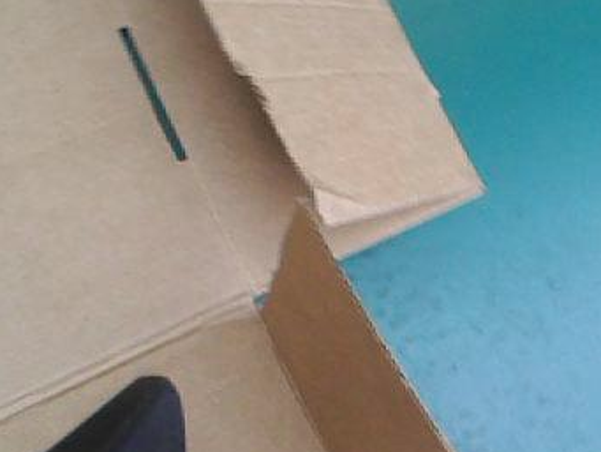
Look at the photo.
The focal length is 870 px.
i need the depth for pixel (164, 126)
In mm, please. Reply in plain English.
Depth: 338 millimetres.
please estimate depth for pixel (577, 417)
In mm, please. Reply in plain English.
It's about 330 millimetres away.
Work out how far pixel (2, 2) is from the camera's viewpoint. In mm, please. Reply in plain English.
Looks like 341 millimetres.
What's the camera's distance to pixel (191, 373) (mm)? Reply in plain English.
Roughly 313 millimetres.
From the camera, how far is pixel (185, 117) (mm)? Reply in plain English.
Roughly 340 millimetres.
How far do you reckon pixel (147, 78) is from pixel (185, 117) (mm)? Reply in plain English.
roughly 21 millimetres
